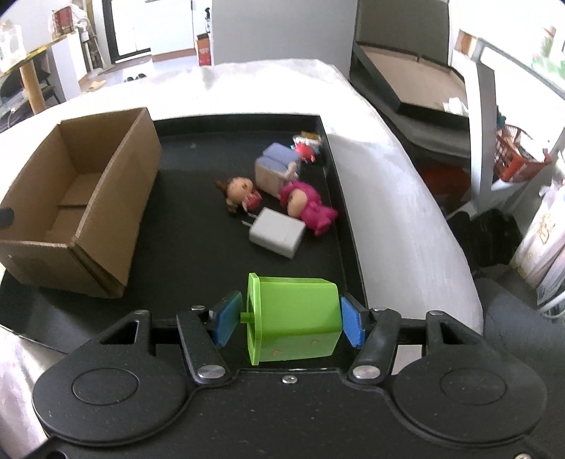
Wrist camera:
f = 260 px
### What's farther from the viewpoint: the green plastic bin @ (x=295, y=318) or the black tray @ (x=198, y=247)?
The black tray.

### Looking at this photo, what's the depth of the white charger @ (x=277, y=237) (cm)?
Around 23.4 cm.

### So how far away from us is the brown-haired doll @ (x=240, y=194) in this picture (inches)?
Around 10.1 in.

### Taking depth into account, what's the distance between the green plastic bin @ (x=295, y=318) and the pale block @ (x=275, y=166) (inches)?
Around 7.2 in.

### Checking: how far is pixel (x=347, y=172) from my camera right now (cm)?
Around 31.5 cm.

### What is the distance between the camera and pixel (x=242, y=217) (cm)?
Around 26.4 cm.

